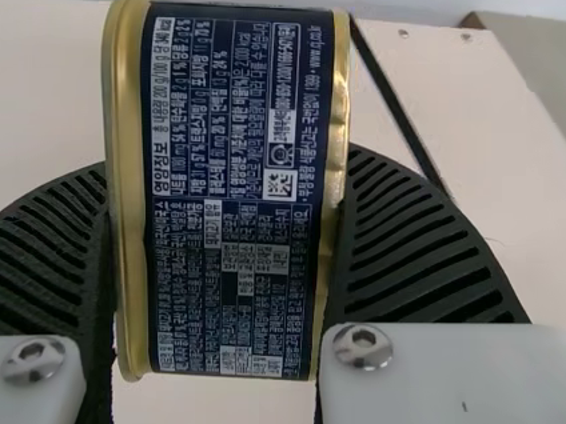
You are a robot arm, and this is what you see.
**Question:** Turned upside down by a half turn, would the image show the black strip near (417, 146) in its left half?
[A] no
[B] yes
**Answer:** B

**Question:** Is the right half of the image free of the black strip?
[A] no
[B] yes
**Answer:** A

